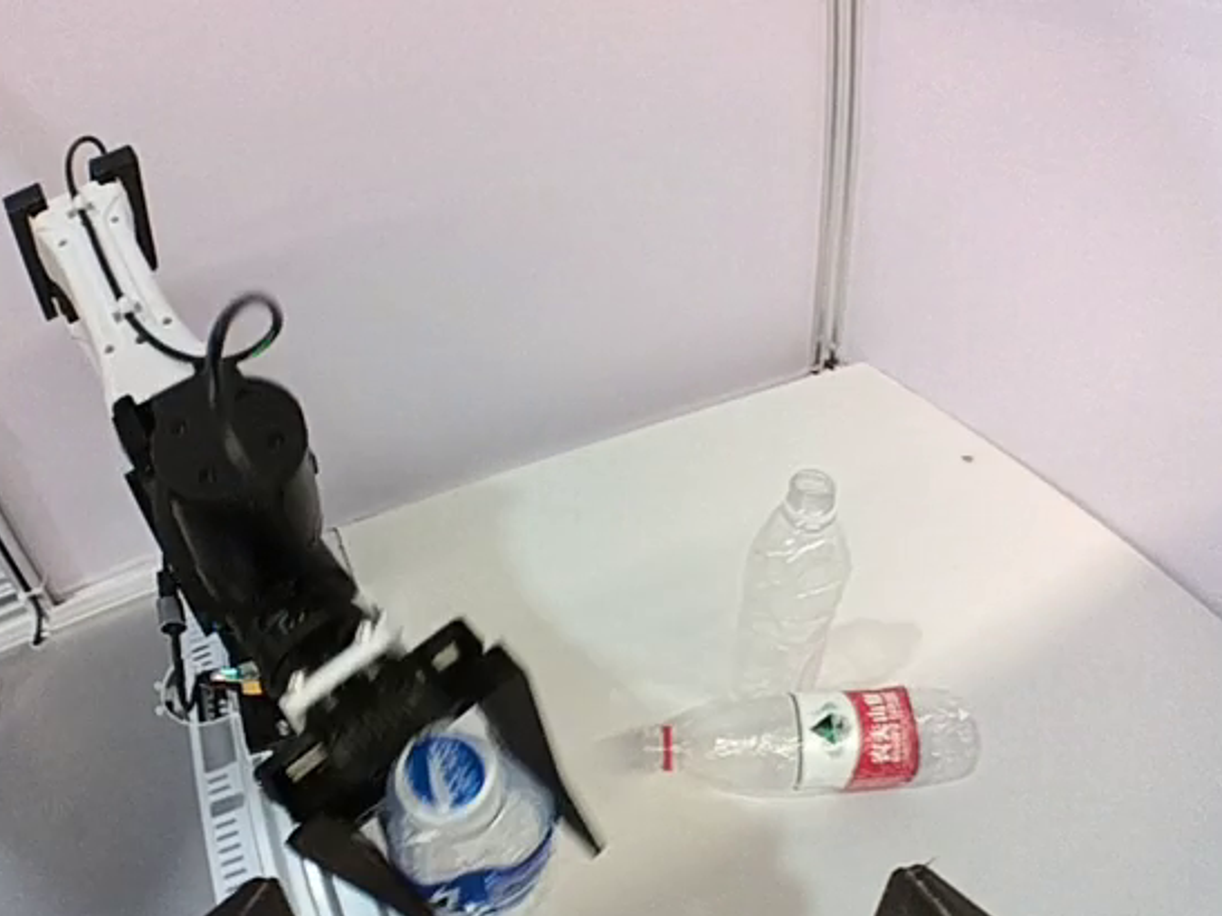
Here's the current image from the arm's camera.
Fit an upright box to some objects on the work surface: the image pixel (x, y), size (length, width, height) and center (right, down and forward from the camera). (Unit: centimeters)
clear plastic bottle: [798, 566], [5.9, 3.4, 20.4], [11.3, 10.6, 47.2] cm
clear plastic bottle: [888, 738], [23.2, 5.3, 6.0], [14.2, 19.4, 46.7] cm

